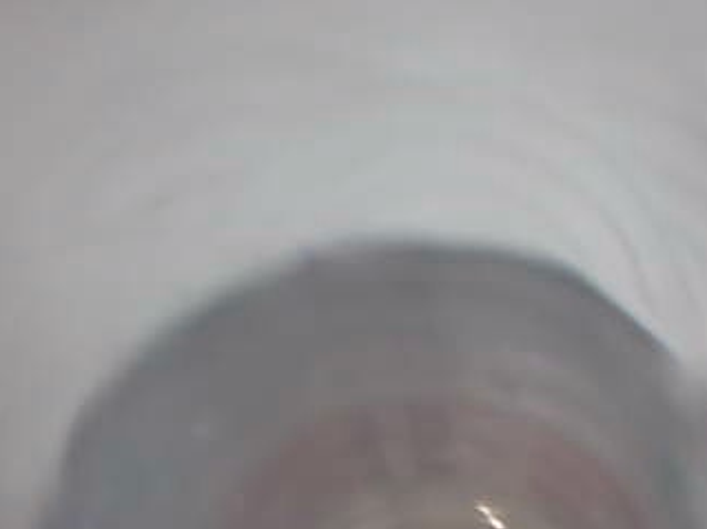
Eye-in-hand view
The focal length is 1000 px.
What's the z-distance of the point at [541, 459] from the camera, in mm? That's 222 millimetres.
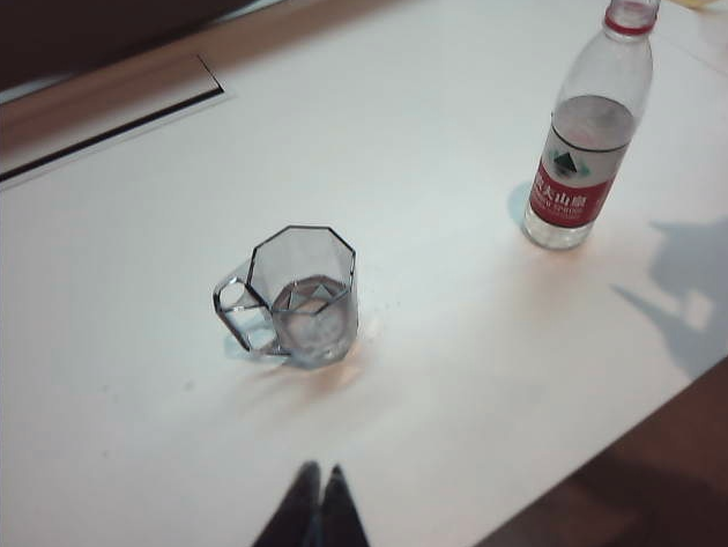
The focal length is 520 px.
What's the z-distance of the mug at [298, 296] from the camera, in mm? That's 466 millimetres.
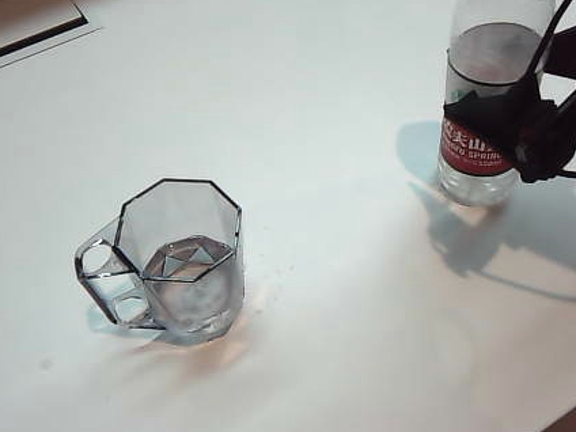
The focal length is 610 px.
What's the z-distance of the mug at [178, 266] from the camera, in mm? That's 468 millimetres.
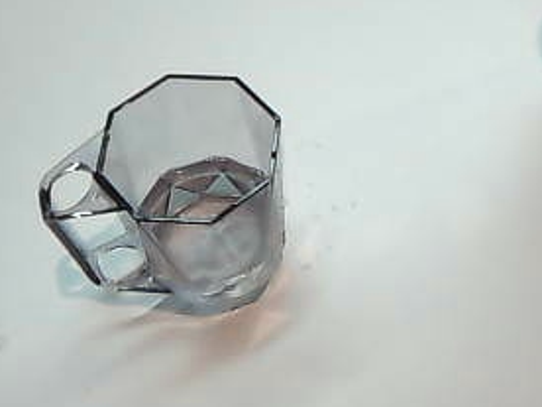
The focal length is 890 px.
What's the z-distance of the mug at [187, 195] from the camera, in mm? That's 473 millimetres.
